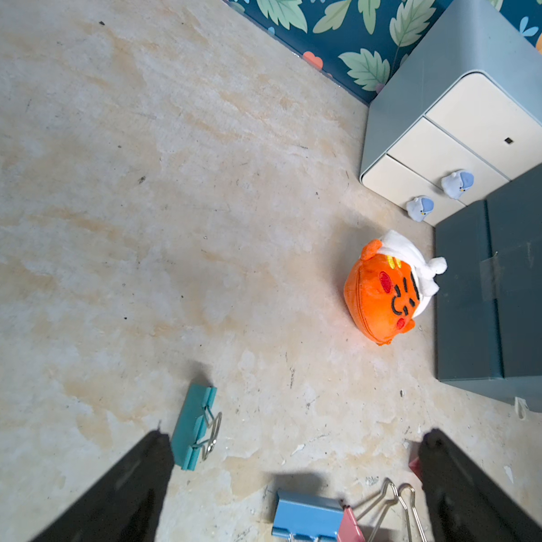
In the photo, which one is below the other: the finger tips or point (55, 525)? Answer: point (55, 525)
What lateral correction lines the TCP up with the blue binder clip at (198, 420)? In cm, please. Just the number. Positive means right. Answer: -7.3
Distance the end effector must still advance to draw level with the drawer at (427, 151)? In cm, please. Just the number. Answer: 29.3
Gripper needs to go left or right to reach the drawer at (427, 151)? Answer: right
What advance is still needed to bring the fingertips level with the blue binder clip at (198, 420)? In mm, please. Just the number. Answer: 86
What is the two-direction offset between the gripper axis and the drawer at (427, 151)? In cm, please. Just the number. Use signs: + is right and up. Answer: [14.0, 4.9]
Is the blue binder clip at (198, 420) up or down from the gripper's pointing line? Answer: down
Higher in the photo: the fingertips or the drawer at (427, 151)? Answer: the drawer at (427, 151)
